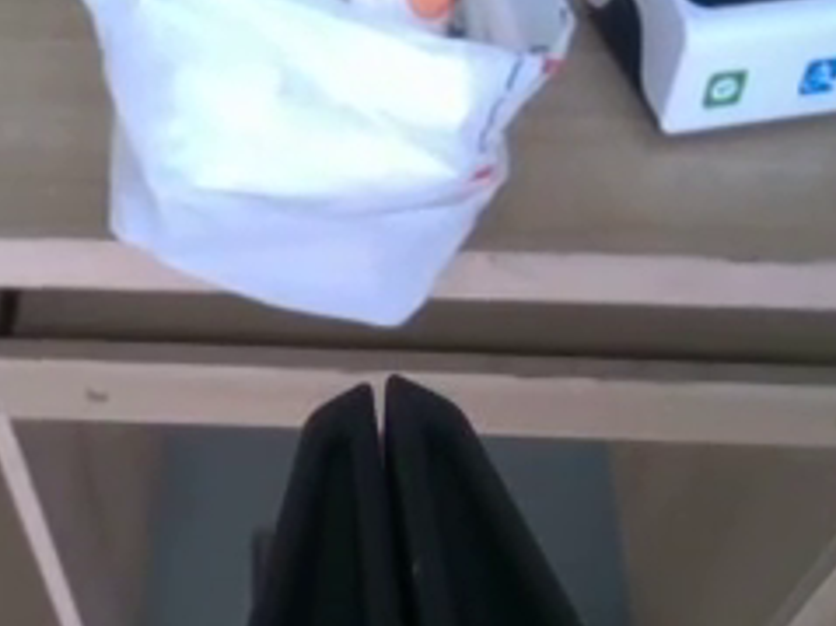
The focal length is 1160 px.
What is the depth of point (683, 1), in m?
0.500
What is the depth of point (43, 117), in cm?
54.8
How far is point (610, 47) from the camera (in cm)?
56.8
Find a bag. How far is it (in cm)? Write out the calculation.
Position in the image: (309, 148)
Edges: (106, 73), (547, 73)
Span in the image = 547 - 106 = 441 px
Real span: about 16.4 cm
Depth = focal length * real span / span in the image = 1160 * 16.4 / 441 = 43.1 cm
